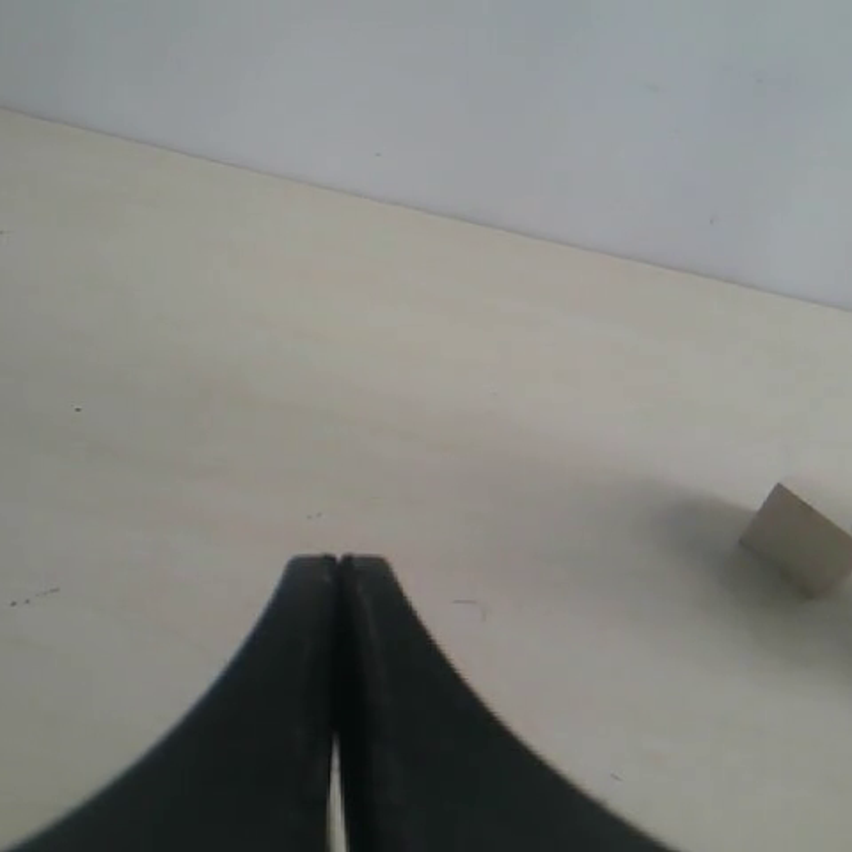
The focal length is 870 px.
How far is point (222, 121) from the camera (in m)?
0.660
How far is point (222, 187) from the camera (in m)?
0.643
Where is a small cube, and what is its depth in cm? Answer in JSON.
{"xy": [812, 528], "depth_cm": 39.6}
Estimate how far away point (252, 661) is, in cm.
8.7
